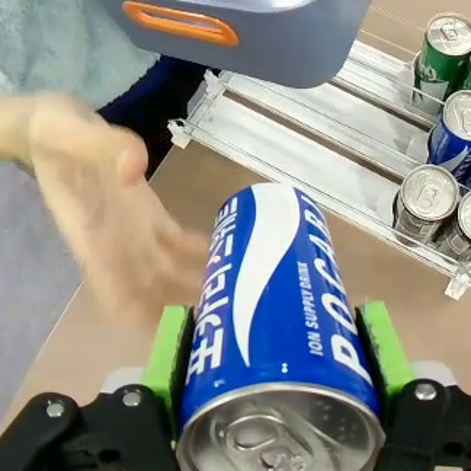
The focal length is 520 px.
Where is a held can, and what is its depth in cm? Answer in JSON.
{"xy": [274, 310], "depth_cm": 12.5}
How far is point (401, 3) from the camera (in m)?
0.671
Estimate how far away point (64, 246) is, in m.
1.555
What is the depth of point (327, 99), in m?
0.625
